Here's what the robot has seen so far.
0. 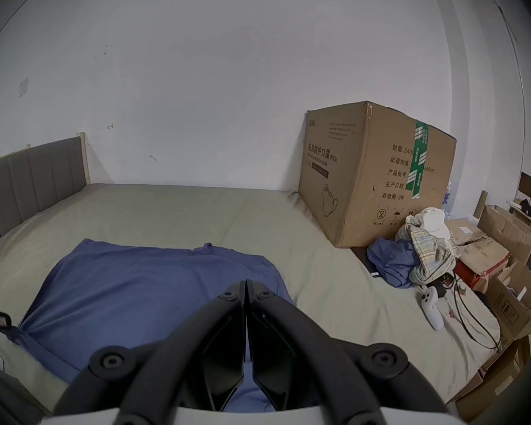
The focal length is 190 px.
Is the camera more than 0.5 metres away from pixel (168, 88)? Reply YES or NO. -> YES.
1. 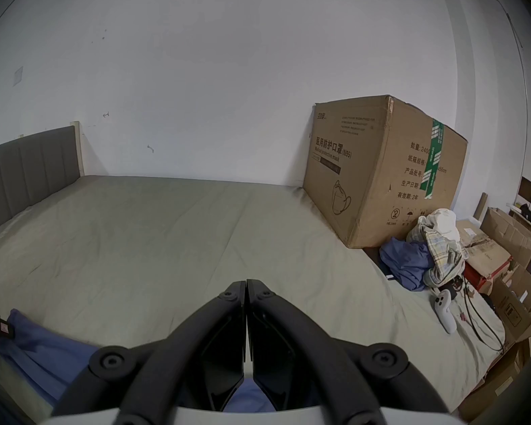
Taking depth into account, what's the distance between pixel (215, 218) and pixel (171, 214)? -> 0.163 metres.
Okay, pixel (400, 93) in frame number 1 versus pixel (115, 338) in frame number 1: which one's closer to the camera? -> Pixel (115, 338) in frame number 1.
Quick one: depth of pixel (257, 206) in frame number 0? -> 0.913 metres.
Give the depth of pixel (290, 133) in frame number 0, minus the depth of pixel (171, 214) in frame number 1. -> 0.410 metres.
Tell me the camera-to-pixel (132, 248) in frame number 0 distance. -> 0.498 metres.
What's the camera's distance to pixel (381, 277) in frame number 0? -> 0.507 metres.
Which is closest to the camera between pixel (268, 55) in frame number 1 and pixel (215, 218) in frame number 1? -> Pixel (215, 218) in frame number 1.
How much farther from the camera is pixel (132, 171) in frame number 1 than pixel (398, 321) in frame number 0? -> 0.625 metres.
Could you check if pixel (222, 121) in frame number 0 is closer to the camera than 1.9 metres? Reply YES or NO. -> YES.
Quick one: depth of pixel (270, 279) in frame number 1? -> 0.447 metres.
